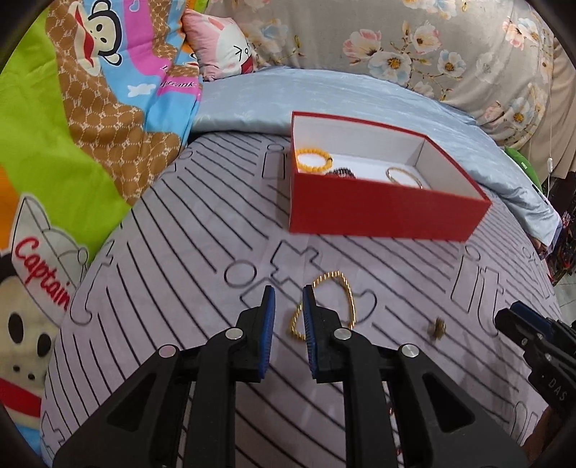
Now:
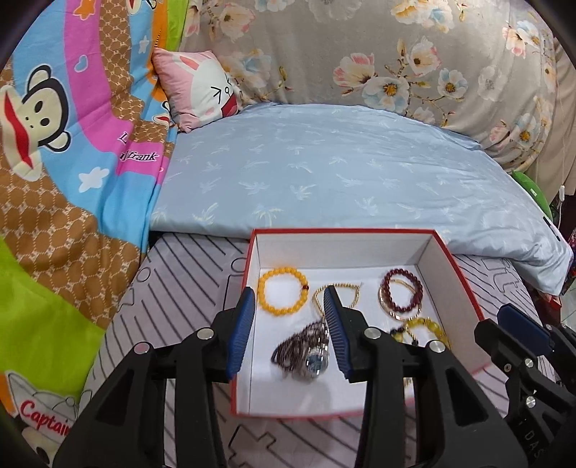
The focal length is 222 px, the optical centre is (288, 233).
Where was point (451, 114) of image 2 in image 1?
[450, 90]
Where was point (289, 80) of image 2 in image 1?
[303, 48]
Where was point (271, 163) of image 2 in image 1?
[294, 97]
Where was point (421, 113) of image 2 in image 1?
[421, 87]
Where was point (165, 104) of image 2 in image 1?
[193, 55]
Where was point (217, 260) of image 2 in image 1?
[254, 144]
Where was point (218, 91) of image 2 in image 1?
[239, 50]
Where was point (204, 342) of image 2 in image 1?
on the gripper
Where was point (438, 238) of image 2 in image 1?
[430, 140]
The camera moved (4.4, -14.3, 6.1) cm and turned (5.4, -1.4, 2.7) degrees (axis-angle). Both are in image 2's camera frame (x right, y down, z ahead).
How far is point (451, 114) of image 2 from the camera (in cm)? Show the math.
Same point in image 1: (450, 90)
Lens distortion: too large to triangulate
Depth by eye ≈ 74.2 cm
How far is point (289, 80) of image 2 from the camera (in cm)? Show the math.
Same point in image 1: (303, 48)
Lens distortion: too large to triangulate
Depth by eye ≈ 79.6 cm
